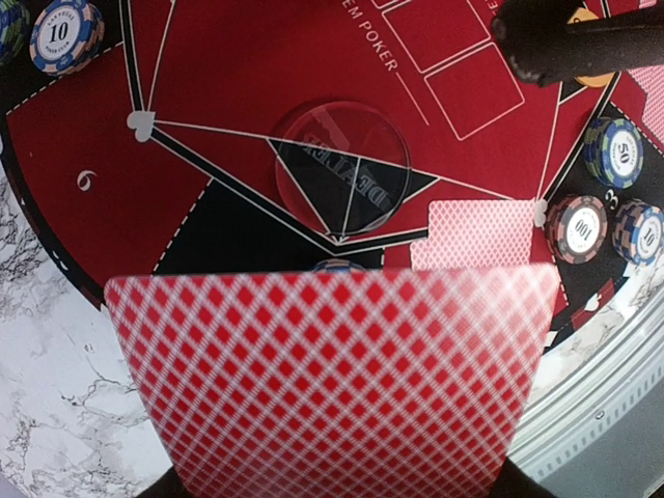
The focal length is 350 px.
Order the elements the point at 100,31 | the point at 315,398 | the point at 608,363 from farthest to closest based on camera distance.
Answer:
the point at 608,363
the point at 100,31
the point at 315,398

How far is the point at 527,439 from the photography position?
236mm

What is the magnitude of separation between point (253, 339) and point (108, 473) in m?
0.307

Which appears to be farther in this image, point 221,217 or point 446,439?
point 221,217

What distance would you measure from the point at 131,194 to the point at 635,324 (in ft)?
1.183

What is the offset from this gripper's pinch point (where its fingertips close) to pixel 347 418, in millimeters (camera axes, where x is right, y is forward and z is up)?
(0, -45, 29)

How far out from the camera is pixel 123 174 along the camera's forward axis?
14.8cm

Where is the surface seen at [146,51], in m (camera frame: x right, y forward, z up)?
(-0.092, 0.131, 0.098)

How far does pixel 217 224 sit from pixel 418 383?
137mm

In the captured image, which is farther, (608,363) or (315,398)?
(608,363)

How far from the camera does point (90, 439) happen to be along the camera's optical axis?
20.1cm

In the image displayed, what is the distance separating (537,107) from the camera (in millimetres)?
153

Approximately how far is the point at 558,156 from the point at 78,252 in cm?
27.0

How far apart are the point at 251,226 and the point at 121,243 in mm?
72

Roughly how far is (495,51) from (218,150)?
0.475 feet

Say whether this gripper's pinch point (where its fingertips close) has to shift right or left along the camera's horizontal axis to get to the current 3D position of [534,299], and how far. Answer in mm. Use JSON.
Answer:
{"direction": "right", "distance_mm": 25}

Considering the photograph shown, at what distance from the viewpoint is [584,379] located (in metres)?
0.222

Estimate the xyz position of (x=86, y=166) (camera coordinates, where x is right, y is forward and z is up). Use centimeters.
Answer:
(-12.9, 14.4, 4.6)

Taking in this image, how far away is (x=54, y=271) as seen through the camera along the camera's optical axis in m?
0.160

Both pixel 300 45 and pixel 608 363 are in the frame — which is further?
pixel 608 363

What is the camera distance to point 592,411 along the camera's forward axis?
0.237 metres

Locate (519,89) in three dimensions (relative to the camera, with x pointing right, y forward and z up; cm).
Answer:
(9.3, 15.0, 8.6)

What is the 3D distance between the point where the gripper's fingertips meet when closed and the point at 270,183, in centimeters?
11.2

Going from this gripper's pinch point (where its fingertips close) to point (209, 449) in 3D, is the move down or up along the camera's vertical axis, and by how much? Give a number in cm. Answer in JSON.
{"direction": "up", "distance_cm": 2.0}

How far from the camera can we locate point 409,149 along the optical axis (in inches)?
6.16

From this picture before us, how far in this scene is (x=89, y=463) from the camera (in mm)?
210

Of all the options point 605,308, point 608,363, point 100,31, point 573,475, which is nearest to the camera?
point 100,31
